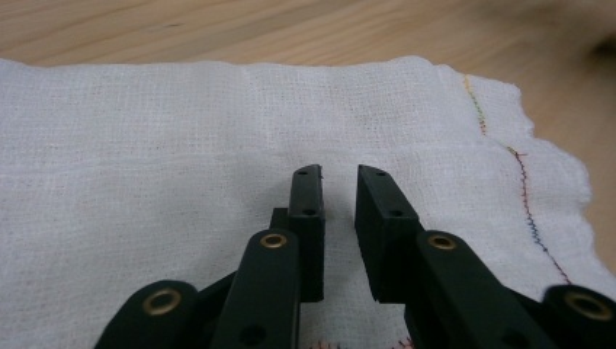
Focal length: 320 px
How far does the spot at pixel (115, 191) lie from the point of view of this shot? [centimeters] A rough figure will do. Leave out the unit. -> 10
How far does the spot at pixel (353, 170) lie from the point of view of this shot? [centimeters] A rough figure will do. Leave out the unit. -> 11
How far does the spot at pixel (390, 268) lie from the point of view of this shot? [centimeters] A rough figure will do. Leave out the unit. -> 7
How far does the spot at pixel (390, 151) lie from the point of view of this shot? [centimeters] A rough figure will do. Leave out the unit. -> 13
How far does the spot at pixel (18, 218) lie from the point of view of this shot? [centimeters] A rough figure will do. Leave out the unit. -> 9
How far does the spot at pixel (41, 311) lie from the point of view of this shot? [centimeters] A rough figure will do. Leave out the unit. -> 9
